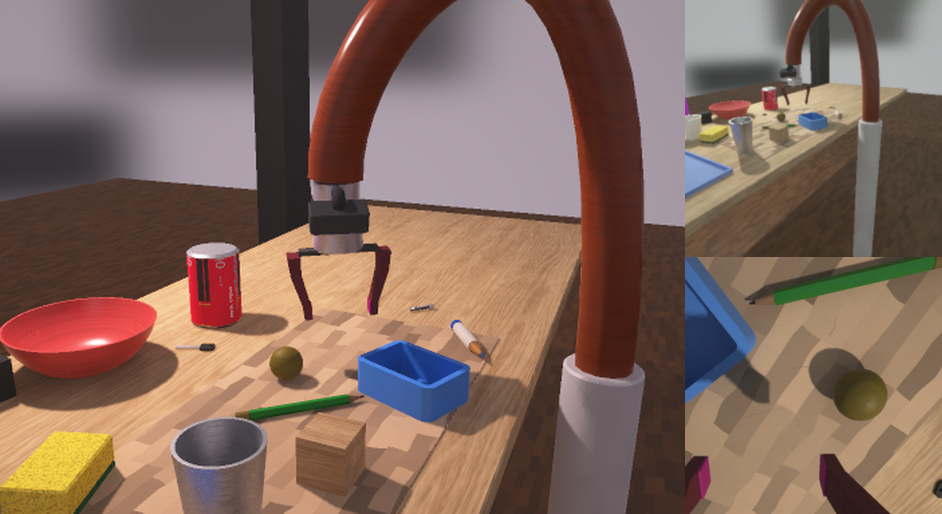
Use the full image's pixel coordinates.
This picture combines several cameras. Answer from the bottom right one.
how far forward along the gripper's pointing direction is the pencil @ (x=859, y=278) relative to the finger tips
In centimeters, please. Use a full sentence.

The gripper's remaining advance to be level with the pencil @ (x=859, y=278) is 5 cm.

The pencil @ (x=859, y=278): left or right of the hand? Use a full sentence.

To grasp the pencil @ (x=859, y=278), the jaws have to slide right.

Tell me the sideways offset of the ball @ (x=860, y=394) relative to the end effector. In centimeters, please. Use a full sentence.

The side-to-side move that centers the gripper on the ball @ (x=860, y=394) is 6 cm right.

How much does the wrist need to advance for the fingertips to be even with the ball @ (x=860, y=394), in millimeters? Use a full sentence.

The axial distance from the jaws to the ball @ (x=860, y=394) is 23 mm.

